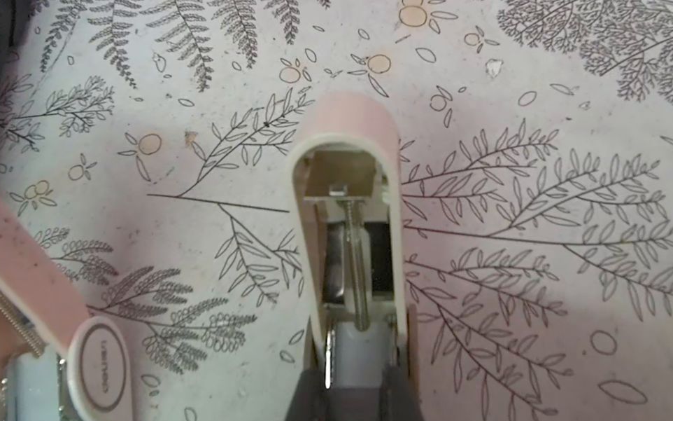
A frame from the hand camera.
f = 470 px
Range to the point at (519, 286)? 140 mm.
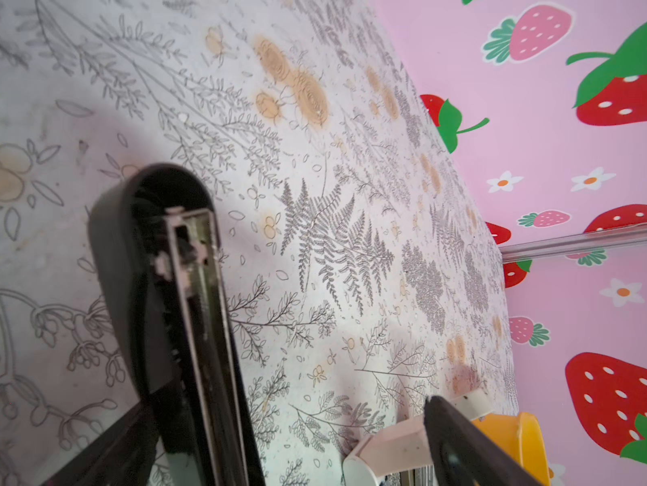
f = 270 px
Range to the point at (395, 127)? 366 mm.
